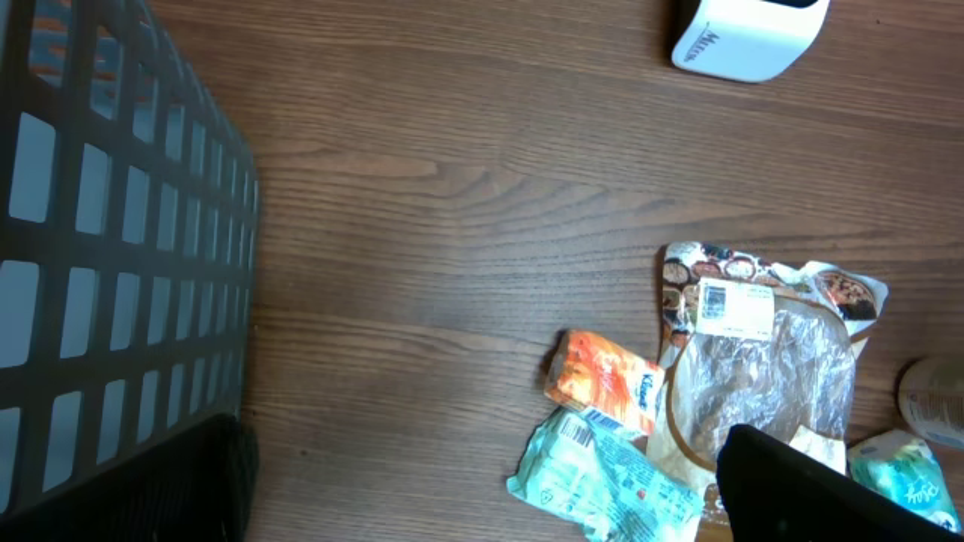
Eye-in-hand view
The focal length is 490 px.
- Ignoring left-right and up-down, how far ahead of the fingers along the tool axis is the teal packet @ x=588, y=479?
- Approx. 16.8 cm.
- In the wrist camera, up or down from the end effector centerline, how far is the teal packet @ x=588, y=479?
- Nudge it 20.4 cm down.
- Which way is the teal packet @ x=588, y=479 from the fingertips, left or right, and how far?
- 7.2 cm right to line up with the teal packet @ x=588, y=479.
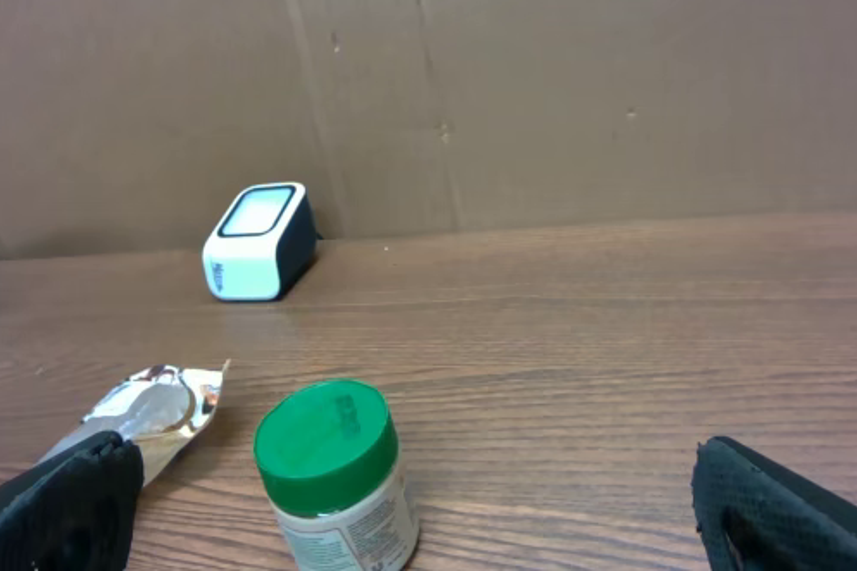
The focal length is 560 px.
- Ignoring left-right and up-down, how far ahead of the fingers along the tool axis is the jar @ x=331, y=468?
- Approx. 10.8 cm.
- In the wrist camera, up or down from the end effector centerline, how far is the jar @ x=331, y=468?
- Nudge it 11.0 cm down.
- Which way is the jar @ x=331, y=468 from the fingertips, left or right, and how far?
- 4.2 cm left to line up with the jar @ x=331, y=468.
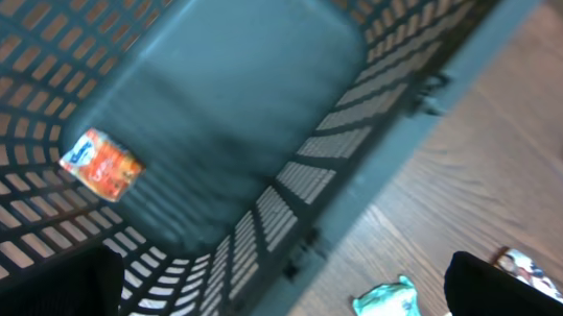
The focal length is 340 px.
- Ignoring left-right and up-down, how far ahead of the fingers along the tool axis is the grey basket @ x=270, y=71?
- Approx. 34.2 cm.
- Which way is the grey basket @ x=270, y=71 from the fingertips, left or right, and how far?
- 1.4 cm left to line up with the grey basket @ x=270, y=71.
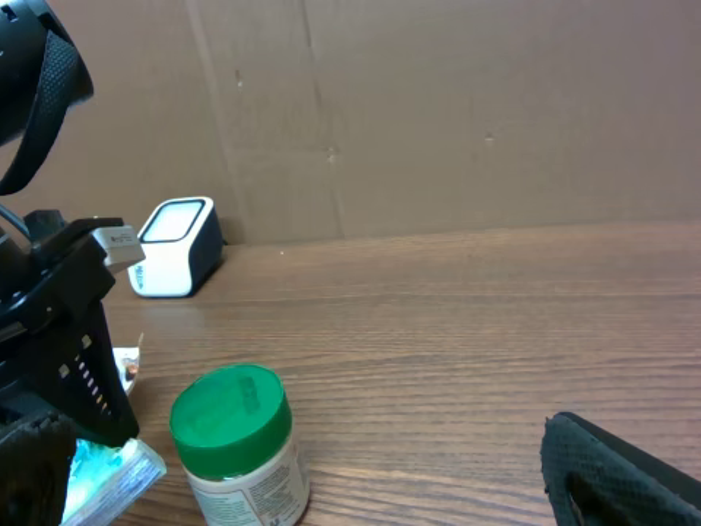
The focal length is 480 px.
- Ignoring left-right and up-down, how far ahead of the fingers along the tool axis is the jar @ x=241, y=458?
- Approx. 10.6 cm.
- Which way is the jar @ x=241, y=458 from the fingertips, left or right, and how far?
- 3.9 cm left to line up with the jar @ x=241, y=458.
